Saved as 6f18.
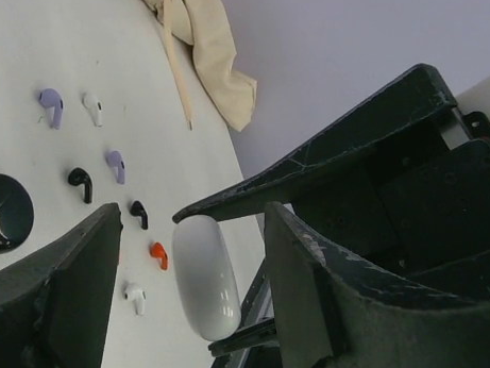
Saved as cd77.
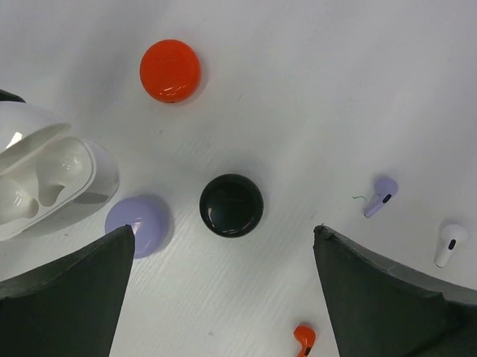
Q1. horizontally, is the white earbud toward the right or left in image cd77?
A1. right

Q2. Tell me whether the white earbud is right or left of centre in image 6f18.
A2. left

